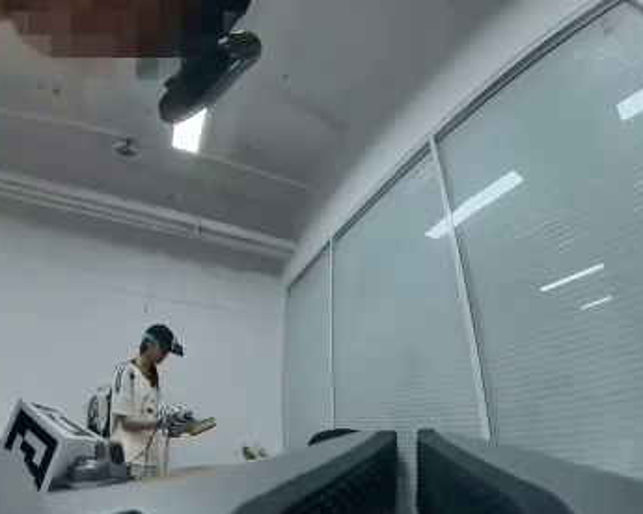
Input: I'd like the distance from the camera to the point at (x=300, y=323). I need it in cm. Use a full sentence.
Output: The z-distance from the camera to the point at (x=300, y=323) is 245.5 cm.
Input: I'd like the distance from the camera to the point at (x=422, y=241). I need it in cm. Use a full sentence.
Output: The z-distance from the camera to the point at (x=422, y=241) is 123.9 cm.
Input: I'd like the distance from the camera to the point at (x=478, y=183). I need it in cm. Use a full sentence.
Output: The z-distance from the camera to the point at (x=478, y=183) is 101.0 cm.
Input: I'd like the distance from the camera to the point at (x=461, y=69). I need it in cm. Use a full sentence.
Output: The z-distance from the camera to the point at (x=461, y=69) is 127.3 cm.
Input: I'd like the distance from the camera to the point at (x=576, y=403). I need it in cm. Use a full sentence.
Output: The z-distance from the camera to the point at (x=576, y=403) is 46.6 cm.
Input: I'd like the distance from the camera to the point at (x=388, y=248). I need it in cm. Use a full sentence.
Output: The z-distance from the camera to the point at (x=388, y=248) is 147.7 cm.
